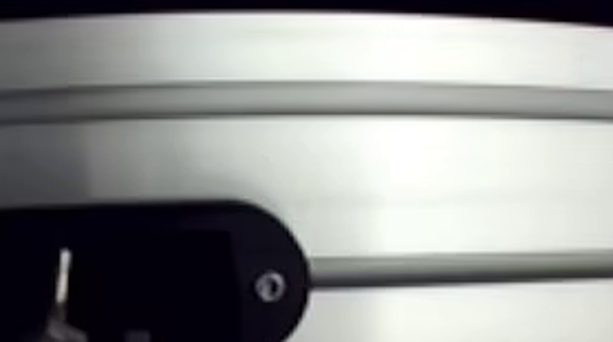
Which one is less deep in the scene, point (603, 276) or point (60, 208)?
point (60, 208)
What depth does the camera see point (135, 65) at in centimetres? Number only.
22.3
Depth of point (239, 54) from the viewer in centimetres? Number only.
22.8
Point (609, 91) — depth in centimetres? Number only.
25.4
What's the distance from my viewpoint to point (188, 23) in centimetres? Number only.
22.4
What depth would a depth sensor at the camera report for point (532, 305) in centimetres? Number only.
25.6
